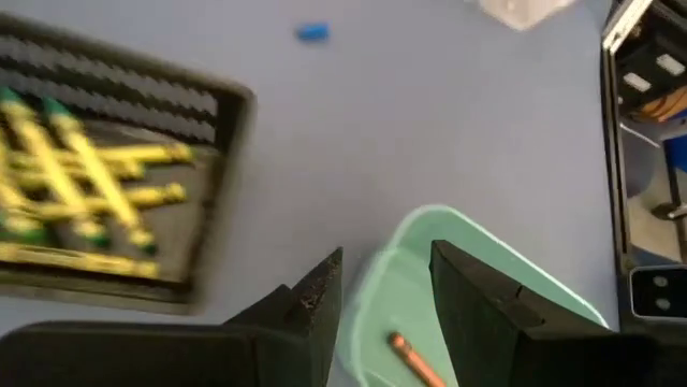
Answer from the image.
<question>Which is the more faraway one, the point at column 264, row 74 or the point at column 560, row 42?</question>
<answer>the point at column 560, row 42</answer>
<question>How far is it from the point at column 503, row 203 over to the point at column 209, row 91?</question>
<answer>23.9 centimeters</answer>
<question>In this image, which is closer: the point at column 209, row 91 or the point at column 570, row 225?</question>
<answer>the point at column 209, row 91</answer>
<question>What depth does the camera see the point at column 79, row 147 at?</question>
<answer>17.6 centimeters</answer>
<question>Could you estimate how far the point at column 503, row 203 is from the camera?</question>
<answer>29.0 centimeters</answer>
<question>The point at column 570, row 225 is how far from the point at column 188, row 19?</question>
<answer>35.3 centimeters</answer>
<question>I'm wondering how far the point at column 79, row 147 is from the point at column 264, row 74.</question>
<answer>12.2 centimeters</answer>
